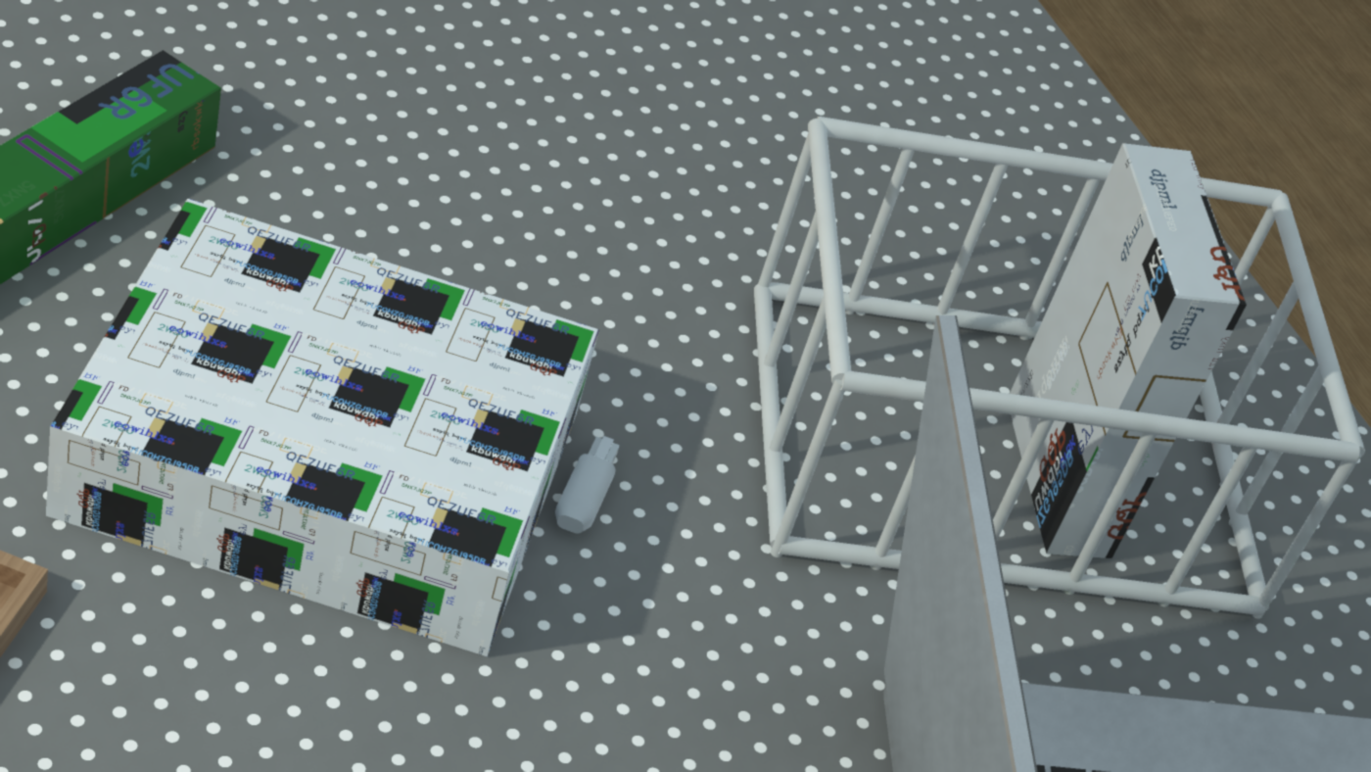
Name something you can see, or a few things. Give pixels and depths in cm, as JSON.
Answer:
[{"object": "plug", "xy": [587, 486], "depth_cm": 109.6}]

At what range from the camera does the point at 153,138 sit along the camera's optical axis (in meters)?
1.164

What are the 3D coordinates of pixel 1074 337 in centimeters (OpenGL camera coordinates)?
(18.5, 2.3, -113.5)

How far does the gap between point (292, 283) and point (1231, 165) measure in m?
2.043

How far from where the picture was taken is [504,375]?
3.508 ft

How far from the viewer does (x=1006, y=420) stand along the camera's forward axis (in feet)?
3.963

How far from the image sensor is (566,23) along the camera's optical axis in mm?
1359

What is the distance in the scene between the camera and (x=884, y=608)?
3.613ft

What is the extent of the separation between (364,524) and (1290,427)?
0.448 m

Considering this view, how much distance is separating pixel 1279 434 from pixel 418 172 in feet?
1.508

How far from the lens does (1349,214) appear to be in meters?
2.909

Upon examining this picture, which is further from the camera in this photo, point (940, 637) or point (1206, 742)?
point (1206, 742)

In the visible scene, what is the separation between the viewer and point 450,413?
1046mm

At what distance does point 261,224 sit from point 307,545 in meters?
0.175

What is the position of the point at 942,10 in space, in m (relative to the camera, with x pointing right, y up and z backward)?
(0.156, 0.228, -1.450)

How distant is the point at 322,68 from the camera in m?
1.284

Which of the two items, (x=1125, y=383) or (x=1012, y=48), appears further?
(x=1012, y=48)

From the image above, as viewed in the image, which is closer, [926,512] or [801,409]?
[926,512]
